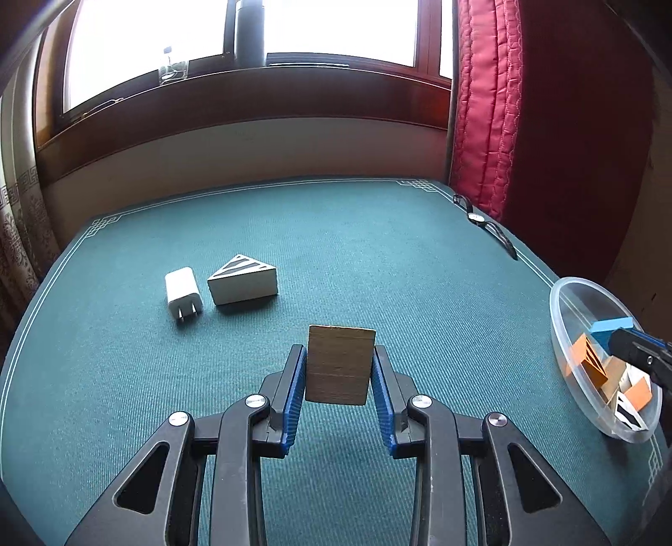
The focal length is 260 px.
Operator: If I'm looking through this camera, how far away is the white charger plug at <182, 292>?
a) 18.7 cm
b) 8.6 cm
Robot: a) 18.7 cm
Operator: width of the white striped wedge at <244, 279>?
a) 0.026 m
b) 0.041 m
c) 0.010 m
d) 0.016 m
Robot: b) 0.041 m
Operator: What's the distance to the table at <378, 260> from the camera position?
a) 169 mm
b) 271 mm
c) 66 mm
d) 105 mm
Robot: b) 271 mm
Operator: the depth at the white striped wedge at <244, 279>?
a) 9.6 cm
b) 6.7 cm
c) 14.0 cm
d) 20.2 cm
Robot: d) 20.2 cm
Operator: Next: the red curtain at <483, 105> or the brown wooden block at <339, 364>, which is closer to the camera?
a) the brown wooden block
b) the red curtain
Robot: a) the brown wooden block
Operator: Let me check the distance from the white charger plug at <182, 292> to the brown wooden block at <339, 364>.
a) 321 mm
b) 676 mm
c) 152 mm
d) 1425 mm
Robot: c) 152 mm
